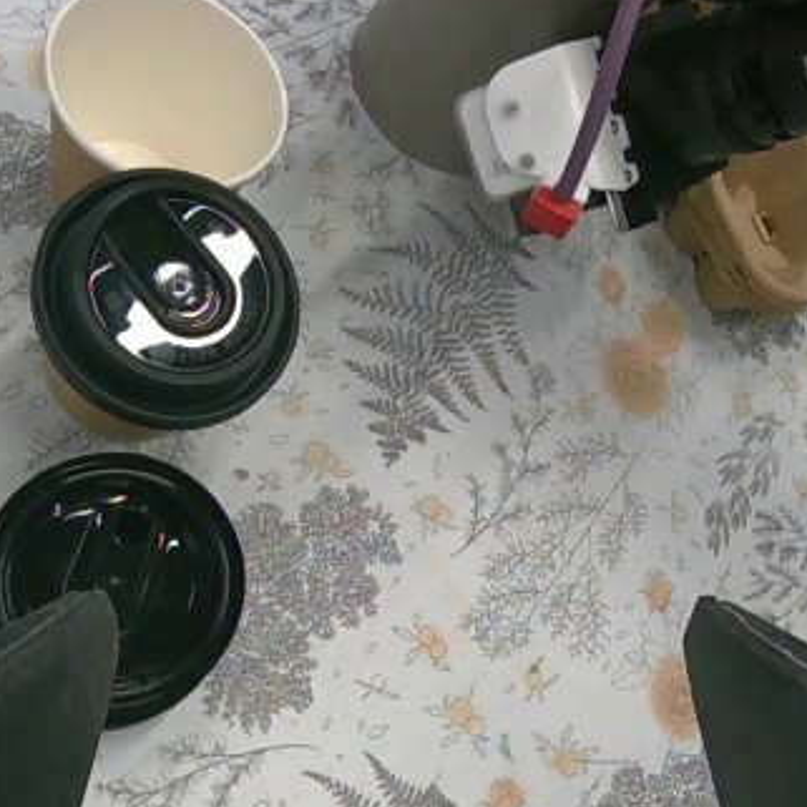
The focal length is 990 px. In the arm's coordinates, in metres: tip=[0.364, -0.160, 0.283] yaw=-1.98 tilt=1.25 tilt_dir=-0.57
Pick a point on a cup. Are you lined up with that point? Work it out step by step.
Cup: pixel (159, 79)
Going straight down, the gripper lands at: (108, 754)
Gap right in the image ≈ -0.019 m, ignoring height (the point only appears right of the landing spot because of the viewpoint)
Gap up in the image ≈ 0.260 m
Image right, in the arm's axes = (cos(yaw), sin(yaw)) = (cos(-1.98), sin(-1.98)) = (-0.398, -0.917)
Image up, in the arm's axes = (-sin(yaw), cos(yaw)) = (0.917, -0.398)
Move = gap right × image right + gap up × image up = -0.019 × (-0.398, -0.917) + 0.260 × (0.917, -0.398) = (0.246, -0.086) m
Target = tip + move = (0.364, -0.160) + (0.246, -0.086) = (0.610, -0.246) m
Distance to move = √(0.246² + (-0.086)²) = 0.261 m
Lined up (within 0.02 m)? 0.261 ≥ 0.02, so no
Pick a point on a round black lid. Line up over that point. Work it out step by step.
Round black lid: pixel (119, 524)
Going straight down, the gripper lands at: (108, 754)
Gap right in the image ≈ -0.013 m
Gap up in the image ≈ 0.074 m
Image right, in the arm's axes = (cos(yaw), sin(yaw)) = (cos(-1.98), sin(-1.98)) = (-0.398, -0.917)
Image up, in the arm's axes = (-sin(yaw), cos(yaw)) = (0.917, -0.398)
Move = gap right × image right + gap up × image up = -0.013 × (-0.398, -0.917) + 0.074 × (0.917, -0.398) = (0.073, -0.018) m
Target = tip + move = (0.364, -0.160) + (0.073, -0.018) = (0.437, -0.178) m
Distance to move = √(0.073² + (-0.018)²) = 0.075 m
Already lined up (within 0.02 m)? 0.075 ≥ 0.02, so no
